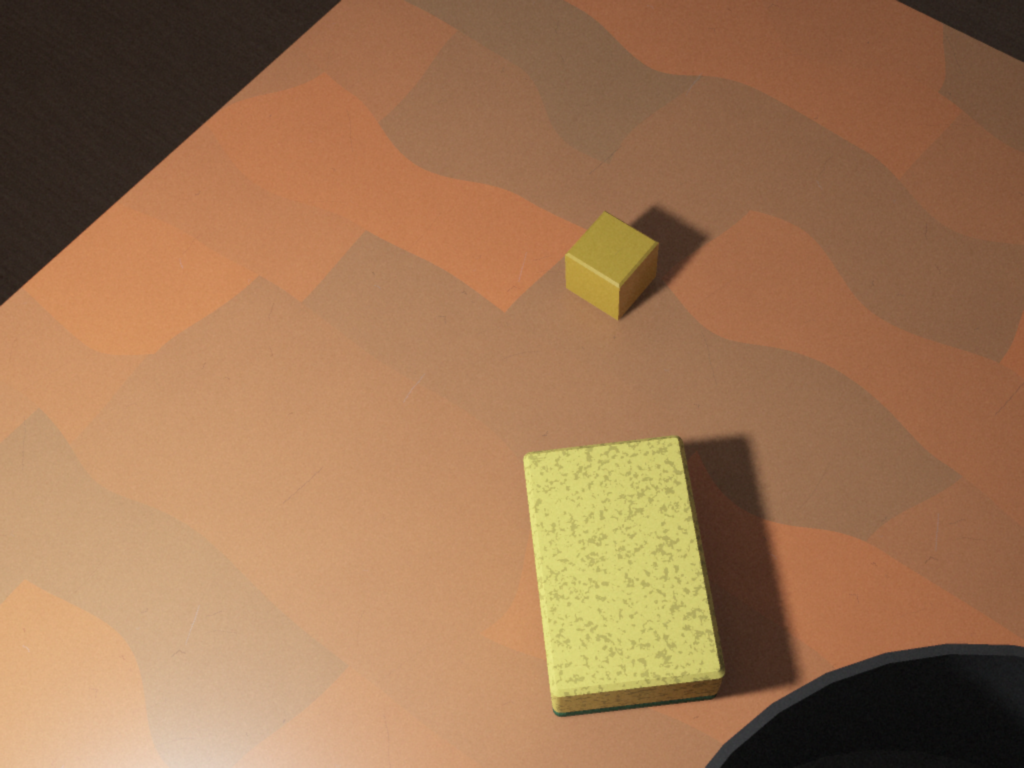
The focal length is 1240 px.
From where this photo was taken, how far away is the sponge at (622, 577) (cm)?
43.8
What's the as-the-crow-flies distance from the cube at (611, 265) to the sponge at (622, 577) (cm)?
13.5
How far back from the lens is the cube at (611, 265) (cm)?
50.6
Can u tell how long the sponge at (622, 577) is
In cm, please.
9.6
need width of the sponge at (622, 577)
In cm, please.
5.9
